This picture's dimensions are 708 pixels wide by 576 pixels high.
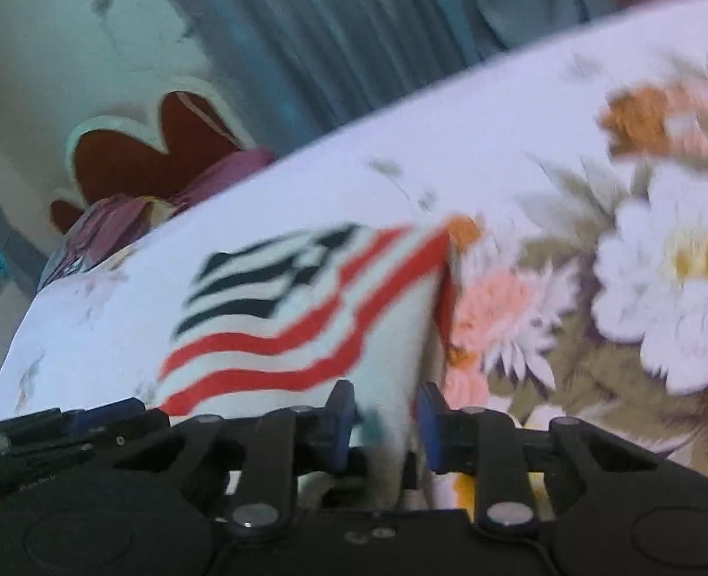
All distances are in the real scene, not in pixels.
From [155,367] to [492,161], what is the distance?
37.3cm

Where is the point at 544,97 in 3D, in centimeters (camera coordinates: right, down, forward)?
(17.8, -18.2, 35.3)

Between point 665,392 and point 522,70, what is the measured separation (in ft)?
1.27

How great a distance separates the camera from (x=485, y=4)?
111.1cm

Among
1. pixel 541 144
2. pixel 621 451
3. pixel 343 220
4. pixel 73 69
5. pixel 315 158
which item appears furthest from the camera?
pixel 73 69

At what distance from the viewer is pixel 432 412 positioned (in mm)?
105

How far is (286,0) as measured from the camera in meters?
1.24

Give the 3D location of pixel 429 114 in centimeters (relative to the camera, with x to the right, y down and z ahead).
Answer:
(8.1, -19.0, 44.2)

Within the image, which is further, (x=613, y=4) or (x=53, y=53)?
(x=53, y=53)

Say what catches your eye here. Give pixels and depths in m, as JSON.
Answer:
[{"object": "pale floral sheet", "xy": [685, 255], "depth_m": 0.186}]

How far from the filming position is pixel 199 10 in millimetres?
1272

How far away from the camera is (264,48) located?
1.37 m

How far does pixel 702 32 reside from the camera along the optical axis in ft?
0.92

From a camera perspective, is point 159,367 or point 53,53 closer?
point 159,367

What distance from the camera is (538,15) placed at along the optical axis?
3.570ft

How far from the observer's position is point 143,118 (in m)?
1.66

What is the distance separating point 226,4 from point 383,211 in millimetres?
1383

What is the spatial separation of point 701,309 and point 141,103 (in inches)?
79.21
